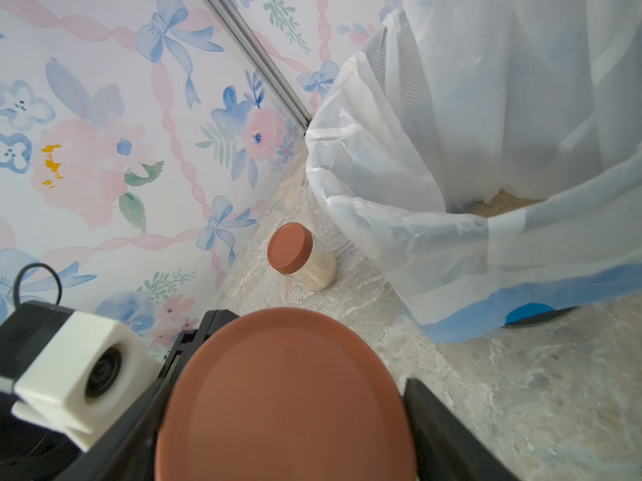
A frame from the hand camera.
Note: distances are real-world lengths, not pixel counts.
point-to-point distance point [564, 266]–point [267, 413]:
0.17 m
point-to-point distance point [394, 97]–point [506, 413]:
0.34 m
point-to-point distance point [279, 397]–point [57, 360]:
0.08 m
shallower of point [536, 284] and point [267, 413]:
point [267, 413]
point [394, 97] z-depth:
0.29 m
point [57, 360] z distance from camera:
0.09 m
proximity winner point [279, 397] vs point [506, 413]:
point [279, 397]
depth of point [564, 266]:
0.16 m
